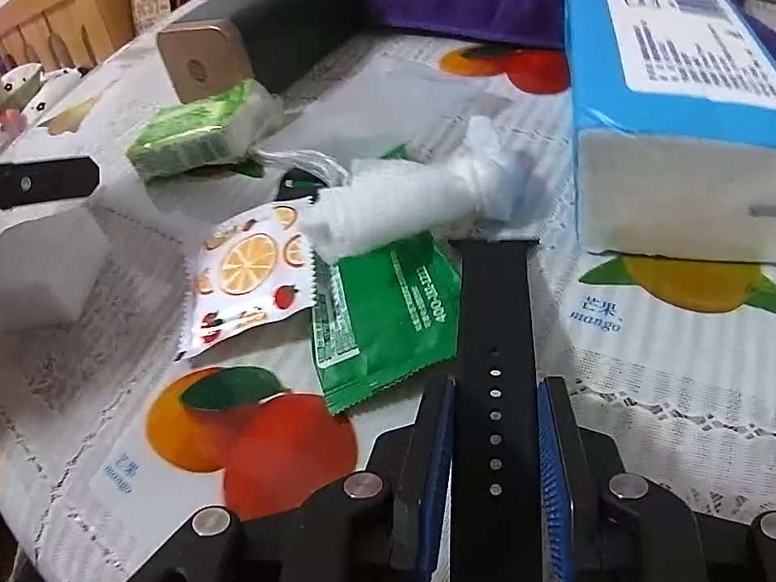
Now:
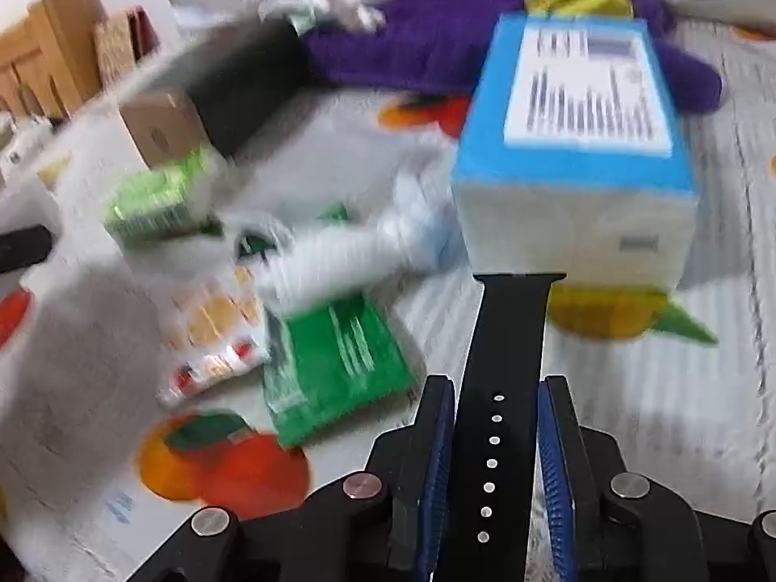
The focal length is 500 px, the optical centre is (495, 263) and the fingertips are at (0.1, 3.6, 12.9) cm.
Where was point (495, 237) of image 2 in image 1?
[613, 188]
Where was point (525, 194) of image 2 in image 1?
[659, 145]
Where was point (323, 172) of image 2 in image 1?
[380, 112]
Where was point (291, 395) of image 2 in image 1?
[343, 351]
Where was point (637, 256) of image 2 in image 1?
[763, 221]
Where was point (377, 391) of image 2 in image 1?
[446, 350]
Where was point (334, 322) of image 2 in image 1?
[396, 269]
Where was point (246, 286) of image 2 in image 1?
[291, 227]
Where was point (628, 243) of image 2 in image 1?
[758, 207]
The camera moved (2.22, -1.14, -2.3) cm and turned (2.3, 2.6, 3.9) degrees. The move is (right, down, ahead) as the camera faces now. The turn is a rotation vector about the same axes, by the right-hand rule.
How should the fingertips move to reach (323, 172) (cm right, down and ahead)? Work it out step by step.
Same point in image 1: (380, 112)
Lens distortion: small
With the camera's turn undone = (380, 112) rotated by (-2.3, -2.6, -3.9) degrees = (348, 141)
Shift in y = 141 - 172 = -31 px
Pixels from centre = 141 - 263 = -122 px
Depth = (focal length × move down - pixels from centre × move ahead) / shift = (500 × (-1.14) - (-122) × (-2.3)) / (-31) = (-570 - 280.6) / (-31) = -850.6 / (-31) = 27.4 cm
Right of the camera ≈ -10.0 cm
Down from the camera ≈ -5.3 cm
From the fingertips = (right, down, depth) - fingertips = (-10.0, -5.3, 27.4) - (0.1, 3.6, 12.9) = (-10.1, -8.9, 14.5) cm
Between the fingers? no
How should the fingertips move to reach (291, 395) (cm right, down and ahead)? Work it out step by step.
Same point in image 1: (343, 351)
Lens distortion: too large to triangulate
Depth by eye ≈ 16.6 cm
Right of the camera ≈ -7.4 cm
Down from the camera ≈ 4.8 cm
From the fingertips = (right, down, depth) - fingertips = (-7.4, 4.8, 16.6) - (0.1, 3.6, 12.9) = (-7.5, 1.2, 3.7) cm
Between the fingers? no
